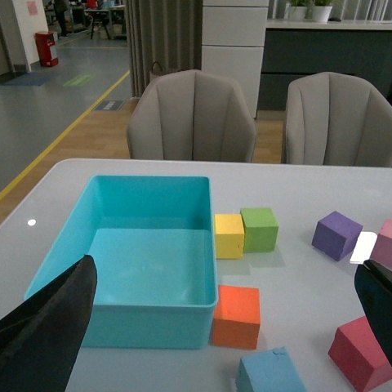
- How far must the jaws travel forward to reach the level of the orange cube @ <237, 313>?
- Approximately 22.0 centimetres
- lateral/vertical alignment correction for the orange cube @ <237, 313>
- Right: 4.9 centimetres, down: 27.5 centimetres
